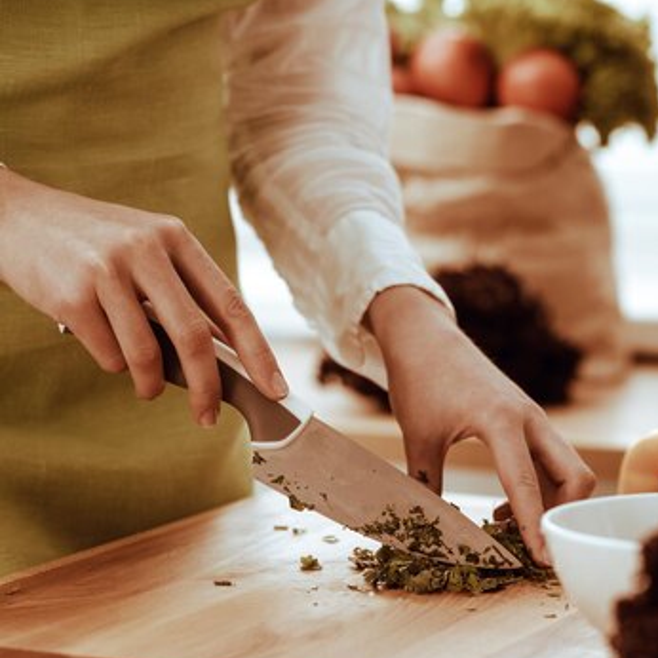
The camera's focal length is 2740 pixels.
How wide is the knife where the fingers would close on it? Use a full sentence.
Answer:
To grasp the knife, the gripper must open about 0.05 m.
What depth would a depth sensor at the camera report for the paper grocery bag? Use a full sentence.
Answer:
The camera sees the paper grocery bag at a depth of 2.86 m.
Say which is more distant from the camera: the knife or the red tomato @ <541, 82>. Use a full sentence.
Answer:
Given the knife and the red tomato @ <541, 82>, the farther one from the lens is the red tomato.
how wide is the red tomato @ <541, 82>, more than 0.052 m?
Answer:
Yes
